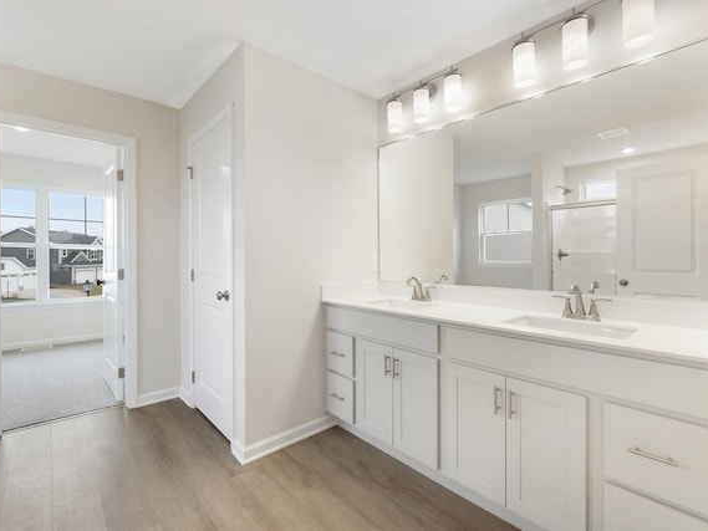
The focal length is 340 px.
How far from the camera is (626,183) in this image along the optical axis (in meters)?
1.61

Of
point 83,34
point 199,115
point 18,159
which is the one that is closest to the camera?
point 83,34

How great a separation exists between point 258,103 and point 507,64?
1.45 meters

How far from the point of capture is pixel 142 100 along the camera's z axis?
2.62 metres

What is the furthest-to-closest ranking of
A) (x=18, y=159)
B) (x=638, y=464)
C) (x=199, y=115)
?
(x=18, y=159)
(x=199, y=115)
(x=638, y=464)

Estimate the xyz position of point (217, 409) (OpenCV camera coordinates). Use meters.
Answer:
(-0.93, 0.98, 2.25)

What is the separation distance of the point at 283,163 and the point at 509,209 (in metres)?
1.39

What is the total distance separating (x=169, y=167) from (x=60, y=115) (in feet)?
2.43

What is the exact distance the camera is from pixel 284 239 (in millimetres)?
2087

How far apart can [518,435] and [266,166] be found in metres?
1.87

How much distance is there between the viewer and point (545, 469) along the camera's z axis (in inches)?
53.3

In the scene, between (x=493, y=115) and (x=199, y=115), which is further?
(x=199, y=115)

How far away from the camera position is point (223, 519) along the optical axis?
1497mm

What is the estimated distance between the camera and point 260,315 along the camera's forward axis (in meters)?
1.99

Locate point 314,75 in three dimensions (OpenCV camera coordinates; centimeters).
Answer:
(-27, -128, 225)

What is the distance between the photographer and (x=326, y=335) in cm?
233

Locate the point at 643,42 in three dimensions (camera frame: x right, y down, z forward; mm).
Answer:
(1223, -941, 1468)

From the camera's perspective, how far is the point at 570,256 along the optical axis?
5.87 feet

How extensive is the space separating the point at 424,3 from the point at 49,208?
208 inches

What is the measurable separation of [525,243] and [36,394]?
3.92 m

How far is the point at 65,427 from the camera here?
2252mm

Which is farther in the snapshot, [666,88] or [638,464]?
[666,88]

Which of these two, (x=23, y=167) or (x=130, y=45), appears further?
(x=23, y=167)
